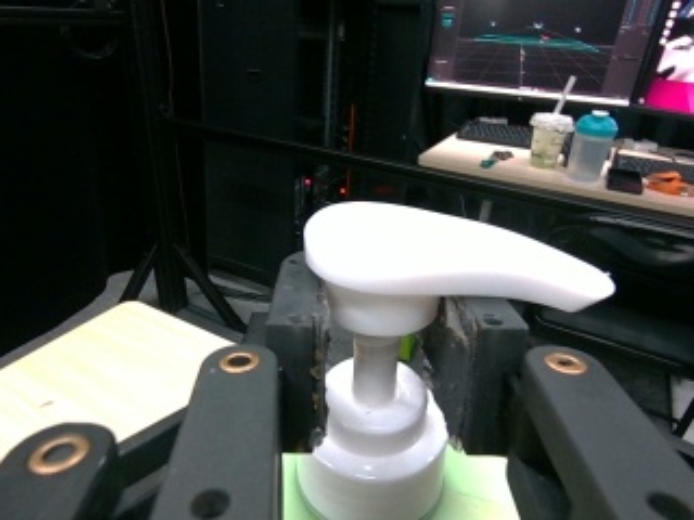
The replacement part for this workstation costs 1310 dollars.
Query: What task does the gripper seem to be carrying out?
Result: Grasping a white pump bottle
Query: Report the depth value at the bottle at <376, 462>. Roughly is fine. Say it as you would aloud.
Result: ten centimetres
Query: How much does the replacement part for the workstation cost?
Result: 1310 dollars
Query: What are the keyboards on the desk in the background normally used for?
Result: Typing on a computer
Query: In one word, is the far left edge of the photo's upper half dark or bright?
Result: Dark
